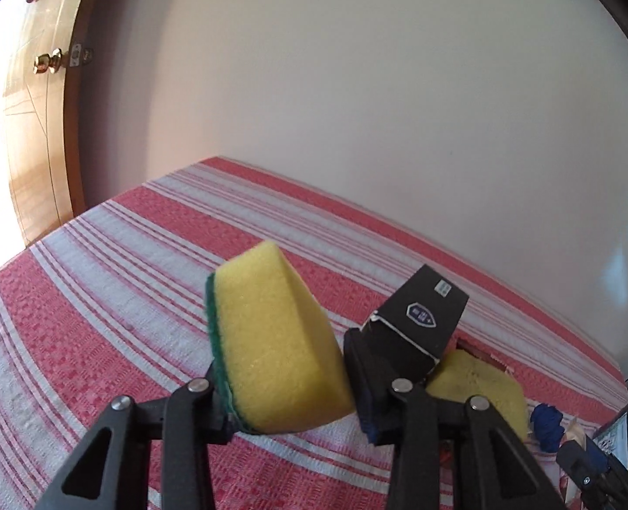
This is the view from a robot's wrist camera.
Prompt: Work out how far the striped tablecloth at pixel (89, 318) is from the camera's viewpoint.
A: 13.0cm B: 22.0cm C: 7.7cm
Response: A: 13.0cm

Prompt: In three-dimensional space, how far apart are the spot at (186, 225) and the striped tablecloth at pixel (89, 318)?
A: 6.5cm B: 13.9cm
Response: B: 13.9cm

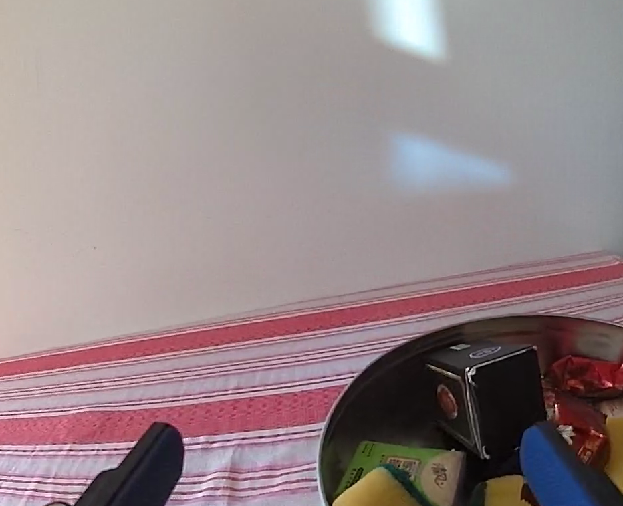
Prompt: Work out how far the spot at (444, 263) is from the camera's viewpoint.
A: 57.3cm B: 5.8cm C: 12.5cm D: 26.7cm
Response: A: 57.3cm

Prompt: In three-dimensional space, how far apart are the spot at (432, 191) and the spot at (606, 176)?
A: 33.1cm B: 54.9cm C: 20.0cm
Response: A: 33.1cm

